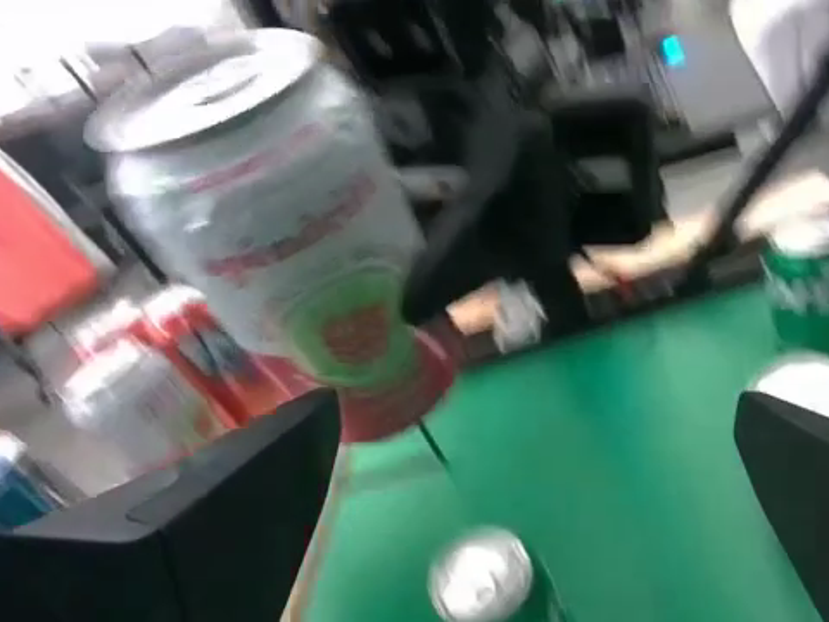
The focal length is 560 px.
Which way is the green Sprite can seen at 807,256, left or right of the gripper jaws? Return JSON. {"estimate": "right"}
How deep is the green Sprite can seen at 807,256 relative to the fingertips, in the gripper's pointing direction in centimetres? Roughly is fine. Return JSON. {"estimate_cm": 31}
